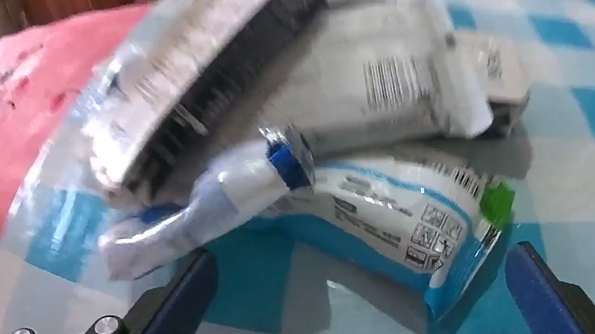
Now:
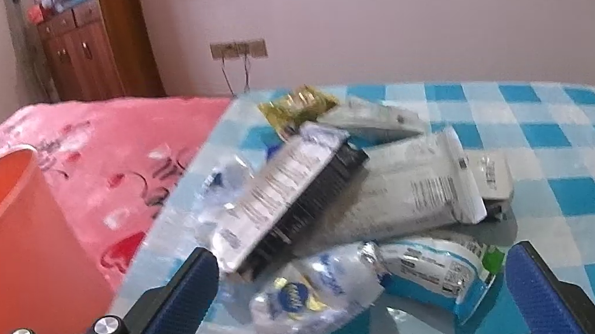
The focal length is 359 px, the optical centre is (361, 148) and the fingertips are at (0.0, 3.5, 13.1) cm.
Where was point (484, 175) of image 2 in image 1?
[484, 64]
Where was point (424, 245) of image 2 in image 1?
[378, 173]
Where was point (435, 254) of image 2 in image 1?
[397, 190]
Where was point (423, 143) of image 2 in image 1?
[390, 5]
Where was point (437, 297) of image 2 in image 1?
[397, 269]
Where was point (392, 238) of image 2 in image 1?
[327, 156]
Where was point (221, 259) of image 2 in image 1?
[103, 169]
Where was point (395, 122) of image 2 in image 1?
out of view
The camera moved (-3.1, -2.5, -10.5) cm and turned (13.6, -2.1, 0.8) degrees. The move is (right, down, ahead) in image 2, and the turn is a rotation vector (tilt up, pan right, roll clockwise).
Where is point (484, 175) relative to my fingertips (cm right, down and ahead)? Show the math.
Match in image 1: (484, 64)
Lens distortion: too large to triangulate
Estimated depth ≈ 29.5 cm
Right of the camera ≈ 10.6 cm
Down from the camera ≈ 2.4 cm
Offset = (right, down, depth) - fingertips = (10.6, 2.4, 29.5) - (0.0, 3.5, 13.1) = (10.6, -1.1, 16.4) cm
If I closed now, would that point be between the fingertips? no
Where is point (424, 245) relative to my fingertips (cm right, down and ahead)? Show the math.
Match in image 1: (378, 173)
Lens distortion: too large to triangulate
Estimated depth ≈ 23.9 cm
Right of the camera ≈ 4.4 cm
Down from the camera ≈ 6.7 cm
Offset = (right, down, depth) - fingertips = (4.4, 6.7, 23.9) - (0.0, 3.5, 13.1) = (4.4, 3.2, 10.8) cm
If I closed now, would that point be between the fingertips? no
